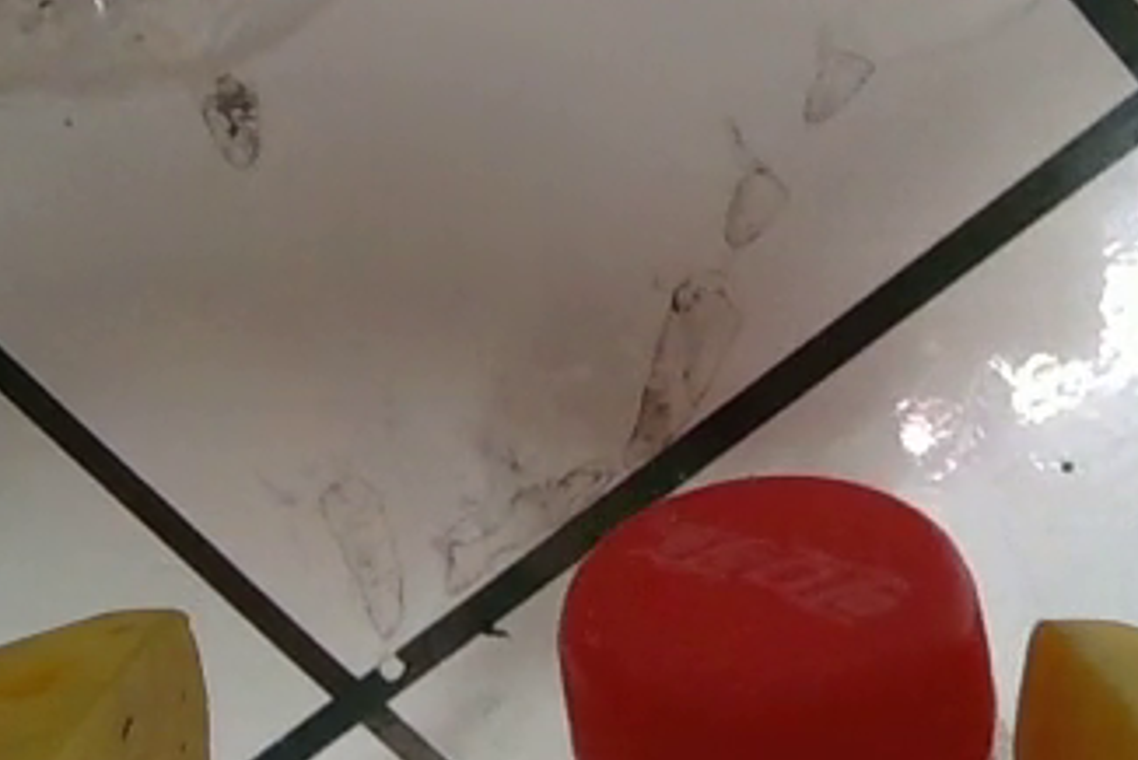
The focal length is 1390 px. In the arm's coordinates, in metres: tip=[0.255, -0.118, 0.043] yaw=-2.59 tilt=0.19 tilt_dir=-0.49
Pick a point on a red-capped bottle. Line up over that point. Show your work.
Red-capped bottle: pixel (779, 681)
Where the gripper would land: (609, 684)
Error right in the image ≈ 0.011 m
Error up in the image ≈ 0.006 m
Image right, in the arm's axes = (cos(yaw), sin(yaw)) = (cos(-2.59), sin(-2.59)) = (-0.852, -0.524)
Image up, in the arm's axes = (-sin(yaw), cos(yaw)) = (0.524, -0.852)
Move = error right · image right + error up · image up = 0.011 · (-0.852, -0.524) + 0.006 · (0.524, -0.852) = (-0.006, -0.011) m
Target = tip + move = (0.255, -0.118) + (-0.006, -0.011) = (0.249, -0.129) m
Length of the move = √((-0.006)² + (-0.011)²) = 0.013 m
Lined up before the move (within 0.02 m)? 0.013 < 0.02, so yes
